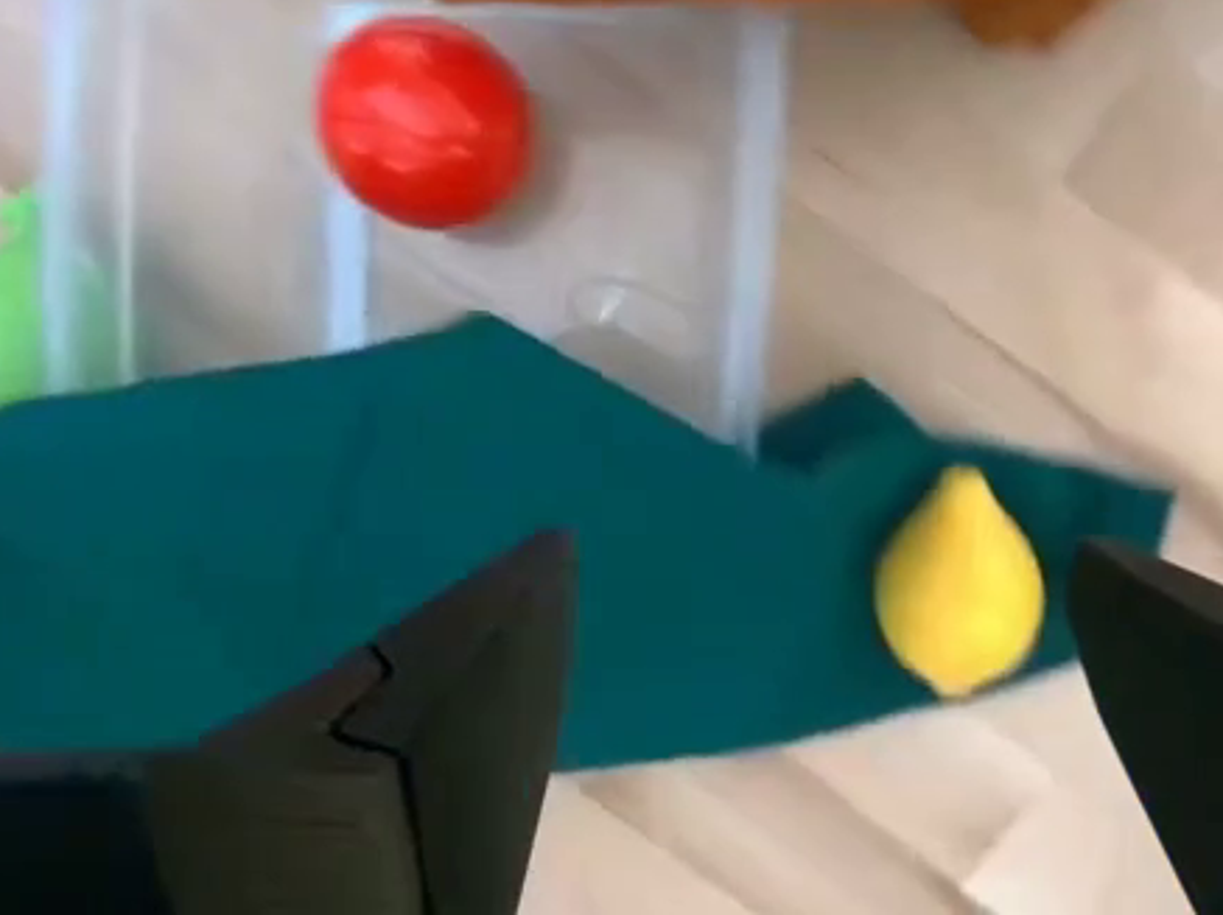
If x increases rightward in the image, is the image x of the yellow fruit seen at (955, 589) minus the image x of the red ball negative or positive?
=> Positive
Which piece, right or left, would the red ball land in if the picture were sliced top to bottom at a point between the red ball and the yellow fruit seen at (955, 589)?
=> Left
